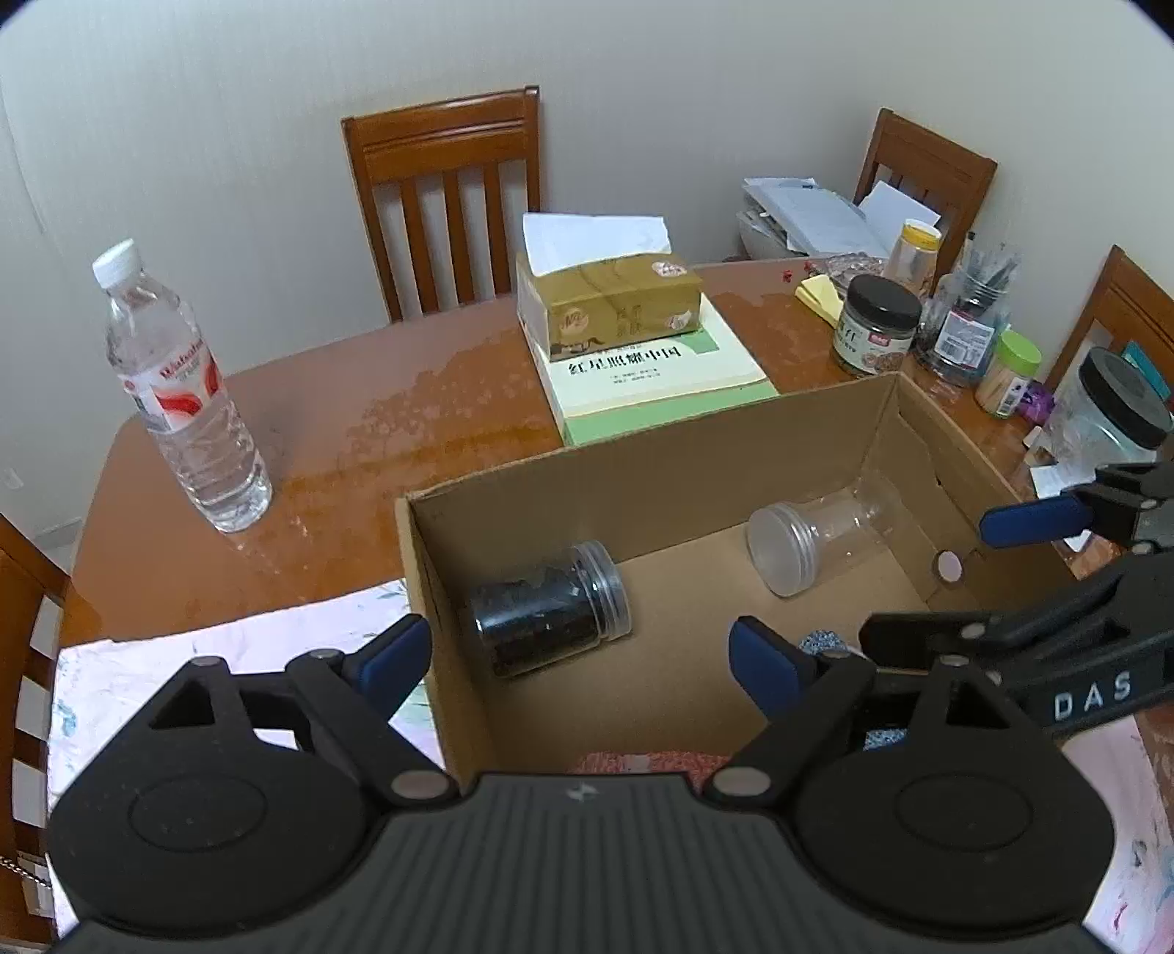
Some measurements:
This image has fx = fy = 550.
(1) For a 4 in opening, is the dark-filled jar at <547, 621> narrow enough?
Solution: yes
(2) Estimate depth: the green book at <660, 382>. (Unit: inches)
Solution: about 16.0 in
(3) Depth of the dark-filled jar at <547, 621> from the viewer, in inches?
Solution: about 10.2 in
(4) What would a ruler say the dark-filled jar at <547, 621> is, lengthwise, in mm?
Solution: about 74 mm
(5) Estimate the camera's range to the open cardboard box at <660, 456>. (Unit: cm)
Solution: about 26.6 cm
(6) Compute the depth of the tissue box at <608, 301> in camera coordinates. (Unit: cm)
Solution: about 39.6 cm
